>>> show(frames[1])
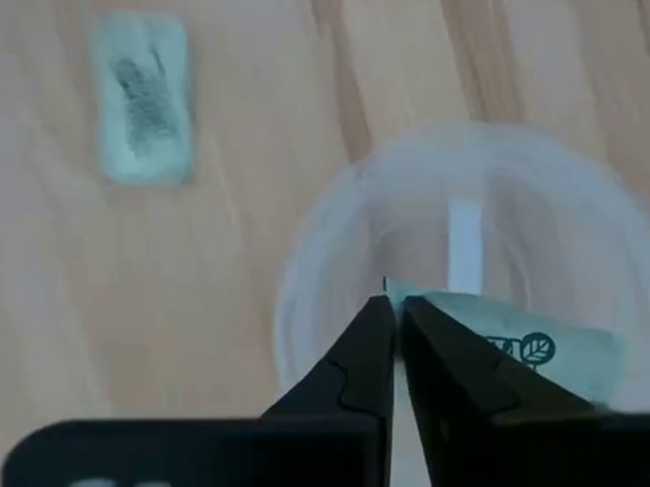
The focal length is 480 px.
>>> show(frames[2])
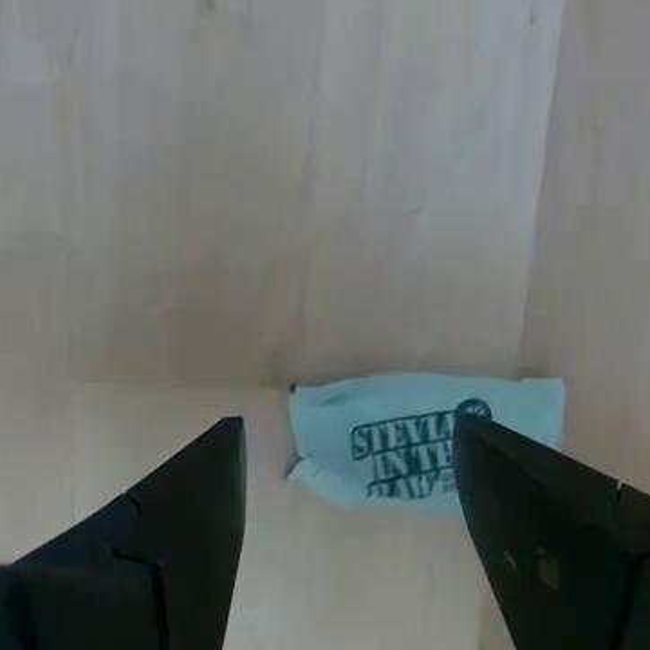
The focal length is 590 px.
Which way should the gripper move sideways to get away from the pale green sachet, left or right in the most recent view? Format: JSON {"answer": "left"}
